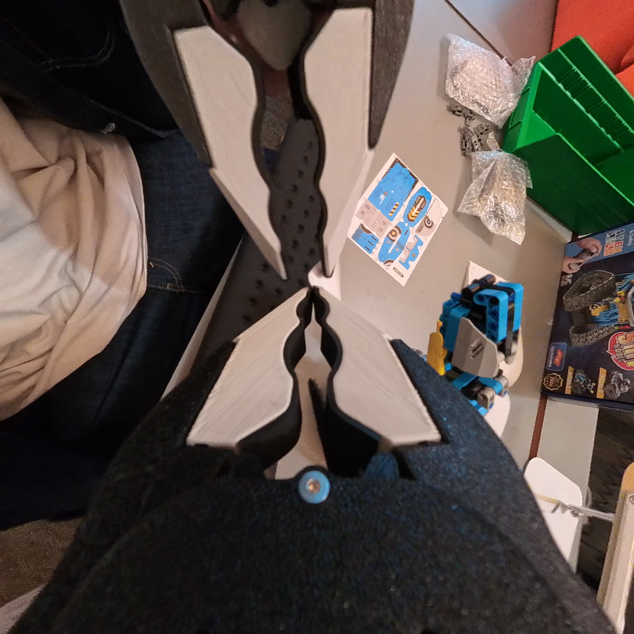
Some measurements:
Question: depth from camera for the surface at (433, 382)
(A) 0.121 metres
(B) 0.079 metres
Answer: B

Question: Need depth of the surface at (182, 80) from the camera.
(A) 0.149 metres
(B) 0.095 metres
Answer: B

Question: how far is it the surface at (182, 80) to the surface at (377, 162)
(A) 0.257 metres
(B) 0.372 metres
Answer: B

